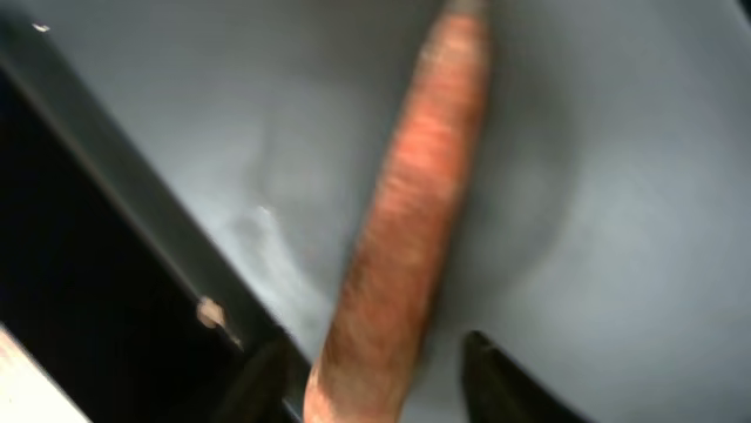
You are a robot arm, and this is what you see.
> Depth of the carrot at (x=360, y=375) from the viewer?
9.5 centimetres
> Measure the sideways offset of the carrot at (x=360, y=375) from the jaws.
0.3 centimetres to the left
